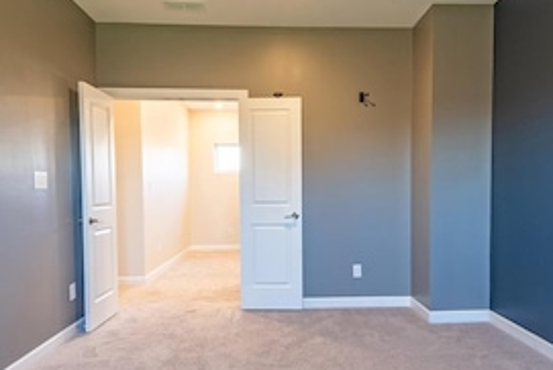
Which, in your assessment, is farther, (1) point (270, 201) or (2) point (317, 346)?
(1) point (270, 201)

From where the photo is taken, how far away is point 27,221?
9.87 ft

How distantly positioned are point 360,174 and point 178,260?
158 inches

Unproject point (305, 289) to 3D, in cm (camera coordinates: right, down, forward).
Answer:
(29, 103, 432)

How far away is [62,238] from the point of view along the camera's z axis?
137 inches

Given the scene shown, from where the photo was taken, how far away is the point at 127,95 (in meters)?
4.28

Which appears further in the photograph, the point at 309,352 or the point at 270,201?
the point at 270,201

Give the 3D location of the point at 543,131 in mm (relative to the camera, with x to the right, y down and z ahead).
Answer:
(1829, -345, 3020)

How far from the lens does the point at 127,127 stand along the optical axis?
18.6 feet

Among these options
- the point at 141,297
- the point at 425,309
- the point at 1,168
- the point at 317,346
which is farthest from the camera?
the point at 141,297

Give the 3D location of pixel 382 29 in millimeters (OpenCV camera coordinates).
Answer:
(1033, -1457, 4375)

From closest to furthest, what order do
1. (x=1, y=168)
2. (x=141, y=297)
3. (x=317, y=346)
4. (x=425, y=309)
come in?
(x=1, y=168) < (x=317, y=346) < (x=425, y=309) < (x=141, y=297)

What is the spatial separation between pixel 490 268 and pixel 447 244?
1.37 feet

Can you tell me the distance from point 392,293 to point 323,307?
2.27 ft

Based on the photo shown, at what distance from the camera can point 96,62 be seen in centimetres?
426

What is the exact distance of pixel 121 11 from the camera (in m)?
4.01

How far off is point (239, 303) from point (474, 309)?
87.8 inches

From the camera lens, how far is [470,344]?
319cm

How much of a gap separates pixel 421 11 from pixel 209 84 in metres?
2.00

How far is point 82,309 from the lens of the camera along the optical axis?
12.2 feet

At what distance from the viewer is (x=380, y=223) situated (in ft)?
14.2

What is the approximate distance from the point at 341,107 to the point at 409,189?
40.2 inches

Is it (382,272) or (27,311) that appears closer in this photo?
(27,311)
